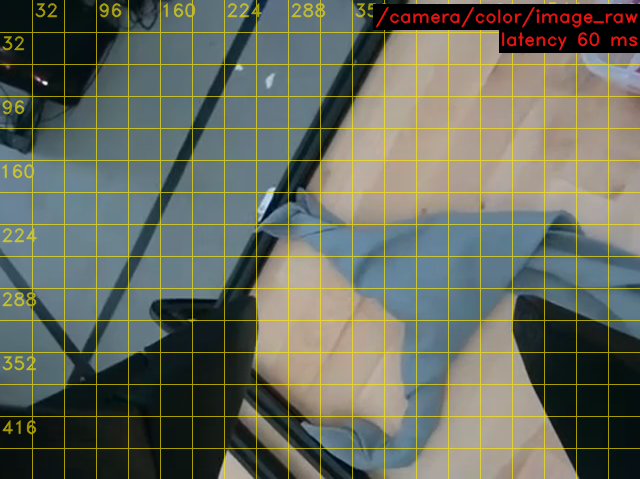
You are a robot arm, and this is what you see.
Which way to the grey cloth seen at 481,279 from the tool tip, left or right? right
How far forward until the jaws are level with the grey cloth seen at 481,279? 0.204m
